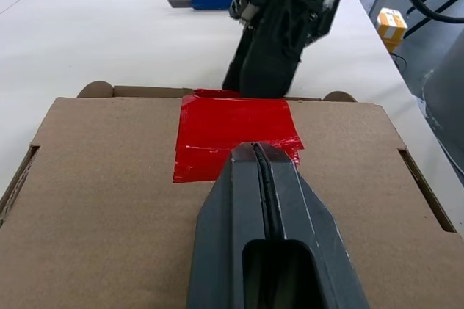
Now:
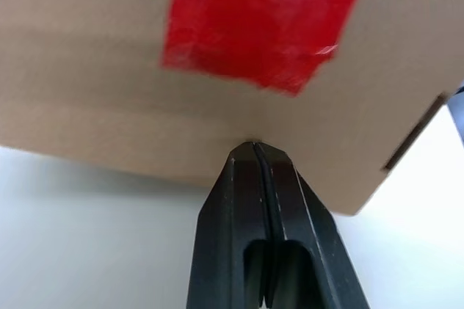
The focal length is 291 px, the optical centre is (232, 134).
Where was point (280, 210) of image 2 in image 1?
on the gripper
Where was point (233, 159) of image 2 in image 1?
on the gripper
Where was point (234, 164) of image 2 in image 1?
on the gripper
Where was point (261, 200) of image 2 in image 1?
on the gripper
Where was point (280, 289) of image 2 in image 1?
on the gripper
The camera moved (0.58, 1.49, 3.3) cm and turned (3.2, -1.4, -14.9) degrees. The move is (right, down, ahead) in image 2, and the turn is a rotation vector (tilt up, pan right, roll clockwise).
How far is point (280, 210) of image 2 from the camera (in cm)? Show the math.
Same point in image 1: it moves with the camera, so can't triangulate
Depth by eye ≈ 6.2 cm
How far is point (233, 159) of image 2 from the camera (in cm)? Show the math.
Same point in image 1: it moves with the camera, so can't triangulate
Depth by eye ≈ 7.5 cm
